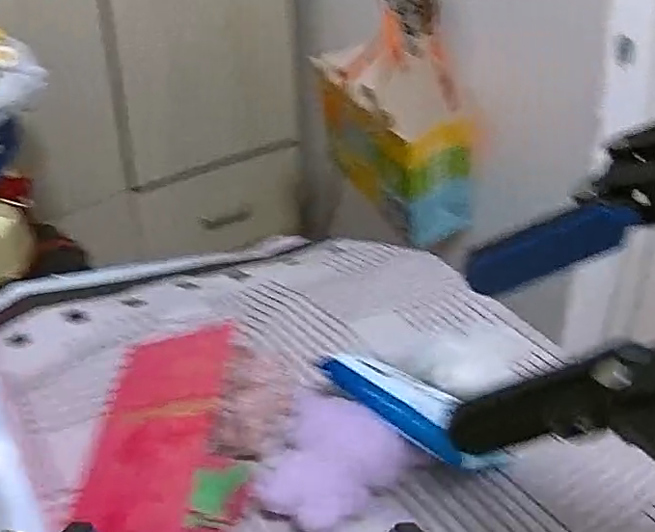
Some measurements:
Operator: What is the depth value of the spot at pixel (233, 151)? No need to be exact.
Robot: about 1.3m
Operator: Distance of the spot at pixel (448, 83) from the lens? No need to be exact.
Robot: about 1.0m
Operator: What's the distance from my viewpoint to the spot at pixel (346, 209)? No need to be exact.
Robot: about 1.3m
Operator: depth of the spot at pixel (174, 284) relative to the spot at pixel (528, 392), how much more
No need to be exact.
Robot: about 0.5m
